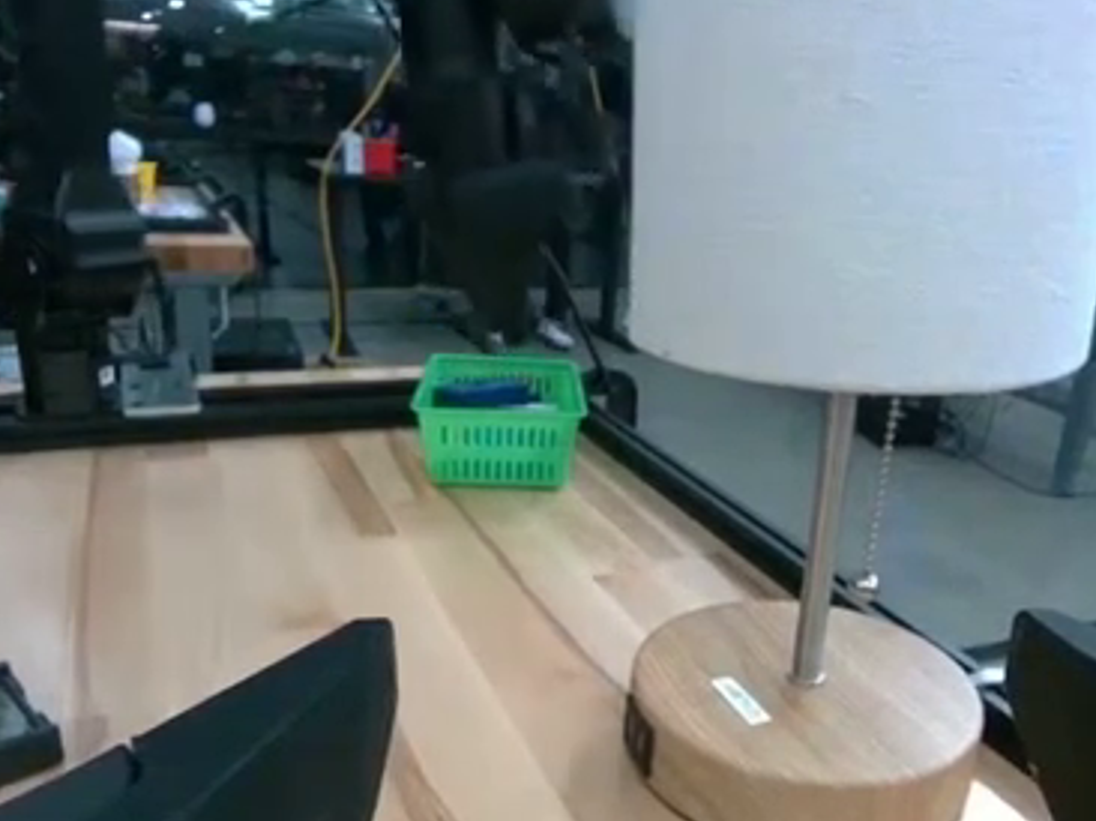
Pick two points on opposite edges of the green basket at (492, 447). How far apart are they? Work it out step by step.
Real size: about 10.3 cm
Edge pixels: (416, 417), (575, 425)
Apparent size = sqrt((575 - 416)^2 + (425 - 417)^2) = 159 px
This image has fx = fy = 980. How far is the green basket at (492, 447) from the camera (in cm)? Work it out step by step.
Distance from the camera = focal length * real size / apparent size = 980 * 10.3 / 159 = 63.5 cm
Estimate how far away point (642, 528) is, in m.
0.612
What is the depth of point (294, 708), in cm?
8.2
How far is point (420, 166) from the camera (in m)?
0.556
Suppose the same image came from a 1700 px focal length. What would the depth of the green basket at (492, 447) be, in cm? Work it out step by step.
Distance from the camera = focal length * real size / apparent size = 1700 * 10.3 / 159 = 110.1 cm
